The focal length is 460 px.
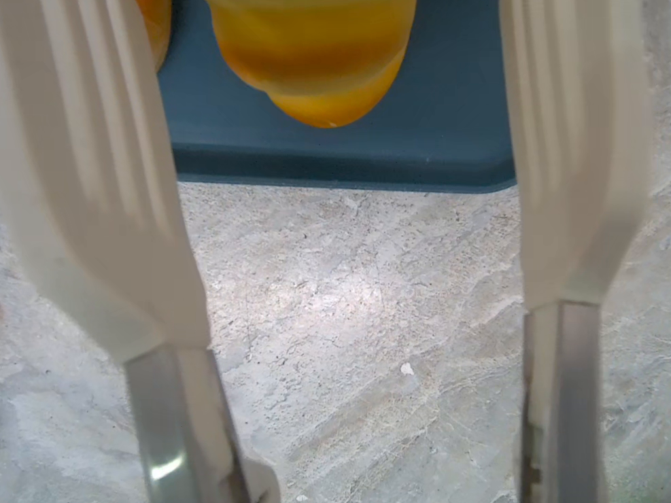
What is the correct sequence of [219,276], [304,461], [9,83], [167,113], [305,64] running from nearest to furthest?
1. [9,83]
2. [305,64]
3. [167,113]
4. [219,276]
5. [304,461]

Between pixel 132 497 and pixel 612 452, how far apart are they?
24.8 cm

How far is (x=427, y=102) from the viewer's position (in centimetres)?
17.1

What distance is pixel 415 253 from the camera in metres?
0.196

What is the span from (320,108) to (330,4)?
33mm

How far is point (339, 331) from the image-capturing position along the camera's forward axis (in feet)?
0.675

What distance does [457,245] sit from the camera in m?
0.195

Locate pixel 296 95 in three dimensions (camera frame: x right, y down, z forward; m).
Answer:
(-0.011, -0.044, 0.138)

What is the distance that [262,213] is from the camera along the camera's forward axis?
18.6 cm

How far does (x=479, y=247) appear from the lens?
7.73 inches

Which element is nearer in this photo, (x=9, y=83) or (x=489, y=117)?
(x=9, y=83)

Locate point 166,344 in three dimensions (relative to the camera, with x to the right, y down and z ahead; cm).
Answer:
(-2.2, 1.2, 6.6)

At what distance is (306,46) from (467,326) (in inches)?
5.46

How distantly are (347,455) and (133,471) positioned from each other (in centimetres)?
9.7

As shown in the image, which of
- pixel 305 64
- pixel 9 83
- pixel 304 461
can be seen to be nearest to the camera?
pixel 9 83

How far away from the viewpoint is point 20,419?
0.210 metres

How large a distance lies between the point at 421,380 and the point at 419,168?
0.318 ft

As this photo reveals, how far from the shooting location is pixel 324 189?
0.605 feet

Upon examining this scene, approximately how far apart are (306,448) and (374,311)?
0.241 ft

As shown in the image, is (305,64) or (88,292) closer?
(88,292)

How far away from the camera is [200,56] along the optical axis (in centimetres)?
16.2

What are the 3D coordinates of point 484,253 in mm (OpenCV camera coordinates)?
(67, 1, 197)

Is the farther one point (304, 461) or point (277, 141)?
point (304, 461)
